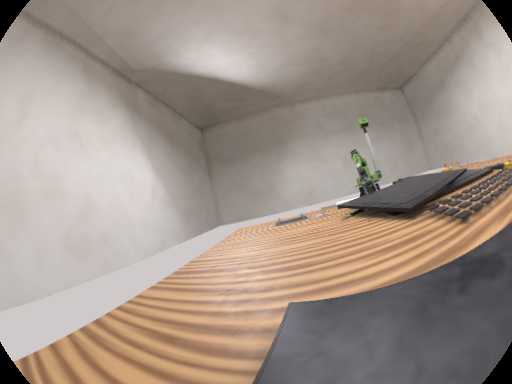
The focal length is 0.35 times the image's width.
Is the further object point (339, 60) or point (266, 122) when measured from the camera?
point (266, 122)

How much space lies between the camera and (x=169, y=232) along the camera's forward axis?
1.688 m

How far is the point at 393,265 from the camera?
0.916 feet

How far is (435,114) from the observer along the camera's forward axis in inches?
71.23

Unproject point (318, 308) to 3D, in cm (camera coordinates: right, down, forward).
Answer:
(6.9, 12.8, 15.9)

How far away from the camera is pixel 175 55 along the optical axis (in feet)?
4.178

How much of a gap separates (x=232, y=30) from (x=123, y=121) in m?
1.323

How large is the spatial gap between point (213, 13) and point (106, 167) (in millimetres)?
1522

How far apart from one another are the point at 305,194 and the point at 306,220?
67.35 inches

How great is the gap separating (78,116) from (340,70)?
308.8 centimetres

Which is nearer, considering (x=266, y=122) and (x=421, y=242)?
(x=421, y=242)

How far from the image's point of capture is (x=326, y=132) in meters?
2.797

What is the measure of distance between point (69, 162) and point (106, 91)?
791 mm

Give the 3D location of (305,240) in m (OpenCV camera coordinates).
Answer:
(0.208, 0.203, 0.712)

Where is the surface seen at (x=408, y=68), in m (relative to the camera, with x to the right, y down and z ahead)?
(2.641, -2.139, 1.740)

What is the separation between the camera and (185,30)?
1014mm

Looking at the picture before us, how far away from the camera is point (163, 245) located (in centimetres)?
153.5

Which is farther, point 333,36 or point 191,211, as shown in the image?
point 191,211

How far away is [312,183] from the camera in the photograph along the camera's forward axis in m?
2.826

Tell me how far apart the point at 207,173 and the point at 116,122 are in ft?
6.504

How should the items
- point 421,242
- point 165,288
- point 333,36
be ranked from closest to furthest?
point 421,242 < point 165,288 < point 333,36

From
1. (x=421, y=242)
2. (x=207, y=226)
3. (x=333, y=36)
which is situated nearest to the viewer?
(x=421, y=242)

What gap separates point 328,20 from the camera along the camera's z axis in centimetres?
109.2
